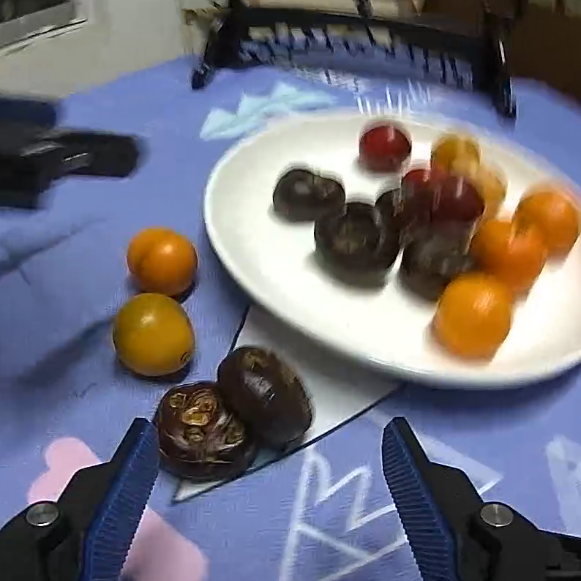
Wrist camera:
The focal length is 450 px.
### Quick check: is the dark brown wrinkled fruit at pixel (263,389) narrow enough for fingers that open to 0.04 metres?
yes

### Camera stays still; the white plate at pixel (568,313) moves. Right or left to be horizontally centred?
left

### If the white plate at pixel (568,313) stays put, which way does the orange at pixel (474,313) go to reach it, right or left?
right

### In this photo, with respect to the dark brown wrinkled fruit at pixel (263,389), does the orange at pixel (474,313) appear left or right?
right

